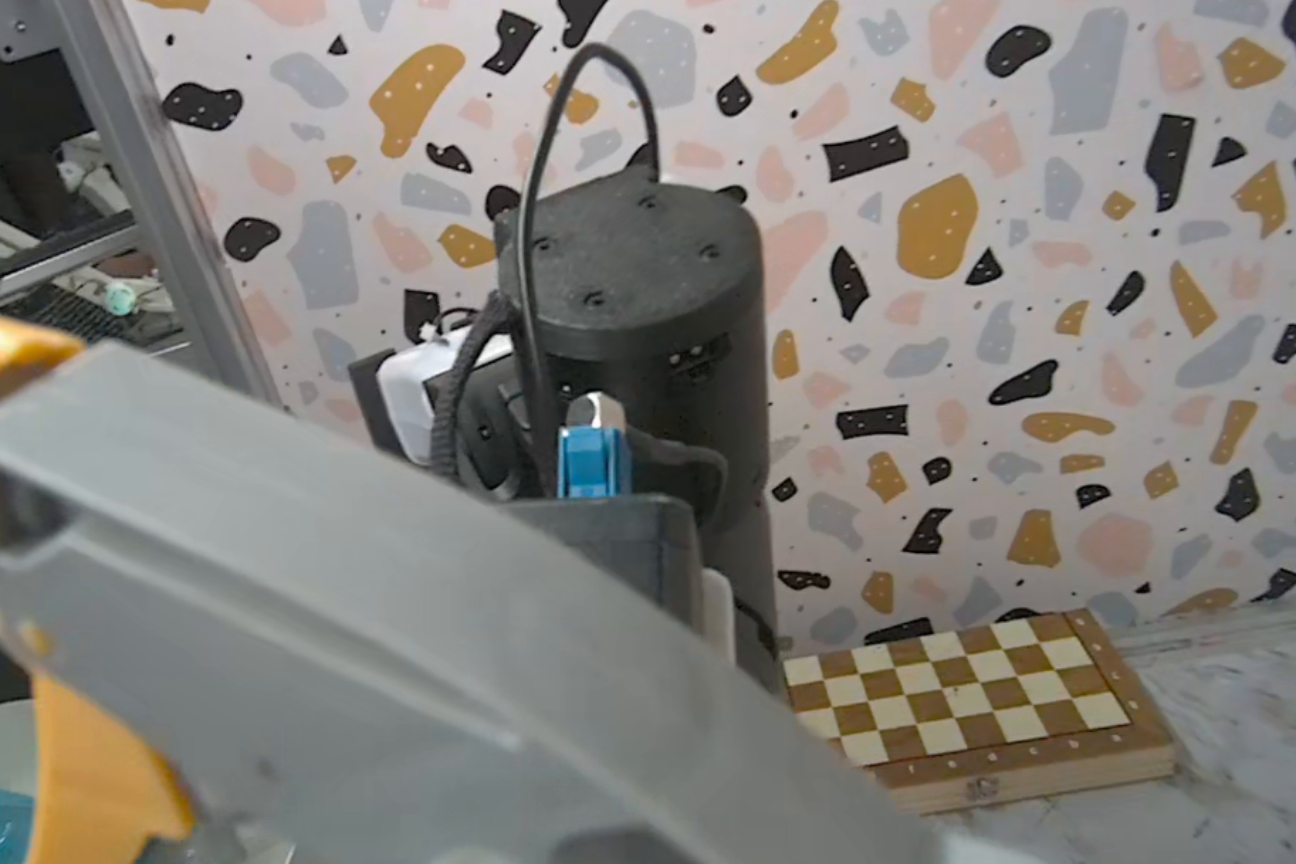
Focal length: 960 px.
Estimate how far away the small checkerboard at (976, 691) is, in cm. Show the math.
True span ≈ 11.9 cm
Endpoints: (967, 631), (994, 800)
Apparent span = √((994 − 967)² + (800 − 631)²) = 171 px
Depth = focal length × true span / apparent span = 960 × 11.9 / 171 = 66.8 cm
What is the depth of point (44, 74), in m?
0.680
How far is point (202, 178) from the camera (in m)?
0.611
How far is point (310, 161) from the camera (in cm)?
61.0
